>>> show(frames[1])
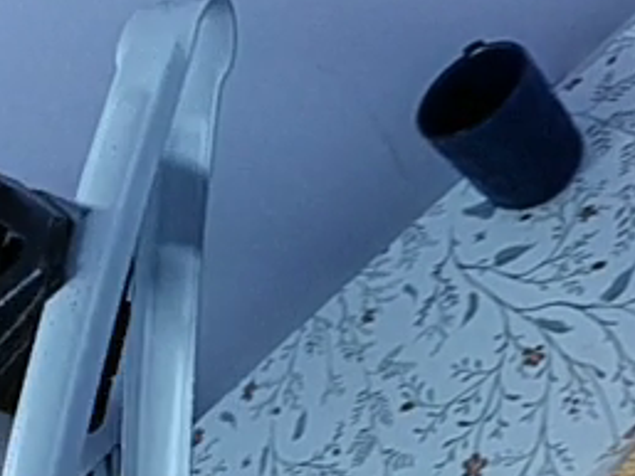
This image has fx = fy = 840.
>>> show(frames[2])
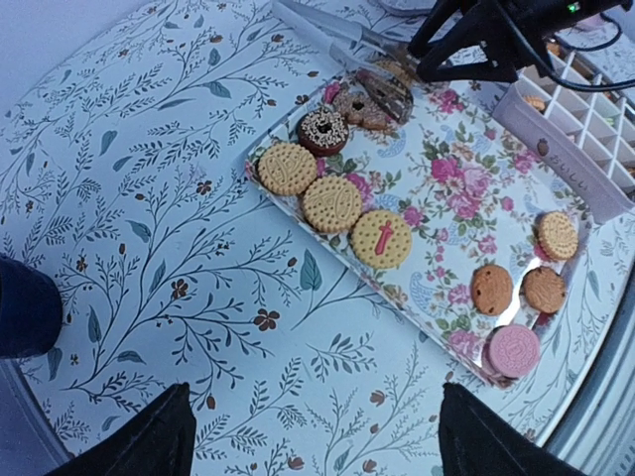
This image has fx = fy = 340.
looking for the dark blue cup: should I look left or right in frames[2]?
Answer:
left
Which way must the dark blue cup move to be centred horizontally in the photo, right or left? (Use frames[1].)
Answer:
left
